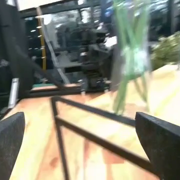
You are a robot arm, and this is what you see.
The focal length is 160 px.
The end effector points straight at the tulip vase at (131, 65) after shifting 7.1 centimeters to the right and 1.3 centimeters up.
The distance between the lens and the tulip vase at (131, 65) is 20.4 centimeters.
